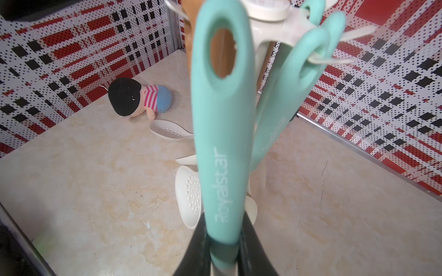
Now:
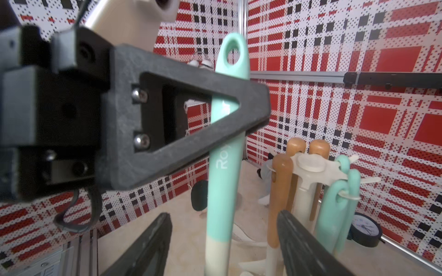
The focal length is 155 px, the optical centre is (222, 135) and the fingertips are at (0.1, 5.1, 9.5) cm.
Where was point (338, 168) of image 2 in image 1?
[305, 19]
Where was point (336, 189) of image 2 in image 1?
[306, 50]
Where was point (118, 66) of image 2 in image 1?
out of view
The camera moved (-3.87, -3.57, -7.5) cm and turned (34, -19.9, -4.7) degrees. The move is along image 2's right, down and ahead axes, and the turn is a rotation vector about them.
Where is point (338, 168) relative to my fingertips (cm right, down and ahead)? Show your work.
Same point in image 1: (305, 19)
Lens distortion: small, but non-square pixels can throw off triangulation
Depth by eye ≈ 15.6 cm
Right of the camera ≈ 11.7 cm
Down from the camera ≈ 3.1 cm
From the fingertips = (right, down, depth) − fingertips = (11.7, 3.1, 15.6) − (0.1, 5.1, 9.5) = (11.6, -2.0, 6.1) cm
Would the fingertips close on that exact spot? no
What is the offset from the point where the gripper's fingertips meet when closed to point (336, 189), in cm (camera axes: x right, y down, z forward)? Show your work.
Same point in image 1: (306, 50)
Lens distortion: small
With the camera's turn undone = (306, 50) rotated by (-34, 19.9, 4.7) degrees = (381, 152)
Parallax in x = 381 − 336 = 45 px
Pixels from centre = 381 − 222 = 159 px
Depth = (focal length × move right − pixels from centre × move ahead) / parallax = (155 × (-3.87) − 159 × (-7.5)) / 45 = (-599.85 − (-1192.5)) / 45 = 592.65 / 45 = 13.2 cm
Right of the camera ≈ 9.8 cm
Down from the camera ≈ 4.3 cm
From the fingertips = (right, down, depth) − fingertips = (9.8, 4.3, 13.2) − (0.1, 5.1, 9.5) = (9.7, -0.8, 3.7) cm
Would the fingertips close on that exact spot? no
